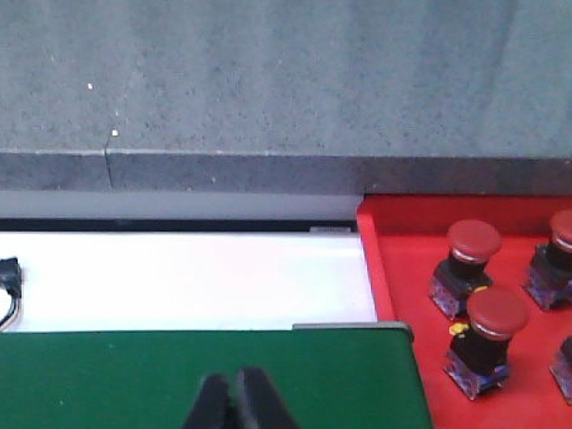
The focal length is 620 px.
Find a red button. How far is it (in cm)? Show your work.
Pixel: (475, 239)
Endpoints: (448, 240), (500, 240)
Apparent span = 500 − 448 = 52 px
Actual span ≈ 3.7 cm
Depth = focal length × actual span / apparent span = 620 × 3.7 / 52 = 44.1 cm
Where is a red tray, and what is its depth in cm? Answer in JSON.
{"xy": [528, 415], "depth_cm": 43.7}
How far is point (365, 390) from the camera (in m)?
0.378
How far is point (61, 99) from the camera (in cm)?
58.8
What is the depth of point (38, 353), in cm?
40.2
